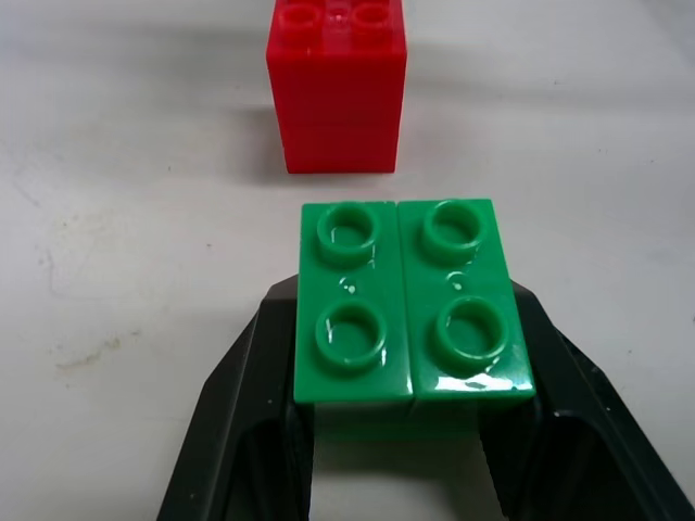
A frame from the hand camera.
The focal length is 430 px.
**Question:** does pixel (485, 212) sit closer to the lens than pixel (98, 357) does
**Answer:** Yes

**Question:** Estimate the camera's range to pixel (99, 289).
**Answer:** About 10.7 cm

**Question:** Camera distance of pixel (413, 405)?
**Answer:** About 6.5 cm

